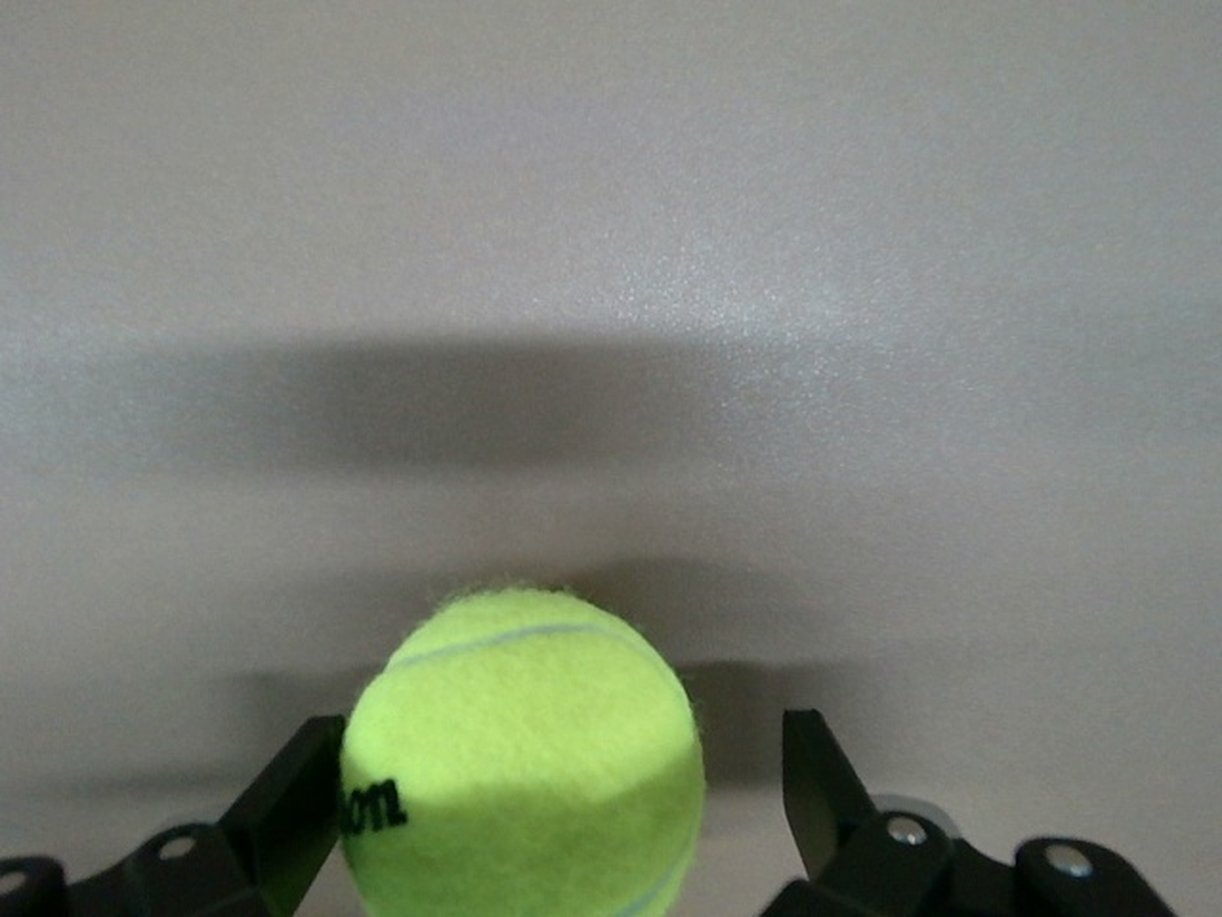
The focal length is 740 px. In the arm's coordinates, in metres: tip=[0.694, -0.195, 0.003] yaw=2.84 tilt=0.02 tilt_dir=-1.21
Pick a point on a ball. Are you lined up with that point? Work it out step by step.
Ball: pixel (526, 765)
Spot straight below the gripper: (566, 730)
Gap right in the picture ≈ -0.002 m
Gap up in the picture ≈ 0.017 m (measured in the arm's xy plane; from this camera angle, the point appears below the landing spot)
Picture right, in the arm's axes = (cos(yaw), sin(yaw)) = (cos(2.84), sin(2.84)) = (-0.955, 0.297)
Picture up, in the arm's axes = (-sin(yaw), cos(yaw)) = (-0.297, -0.955)
Move = gap right * picture right + gap up * picture up = -0.002 * (-0.955, 0.297) + 0.017 * (-0.297, -0.955) = (-0.003, -0.017) m
Target = tip + move = (0.694, -0.195) + (-0.003, -0.017) = (0.691, -0.212) m
Length of the move = sqrt((-0.003)^2 + (-0.017)^2) = 0.017 m
Lined up (within 0.02 m)? 0.017 < 0.02, so yes
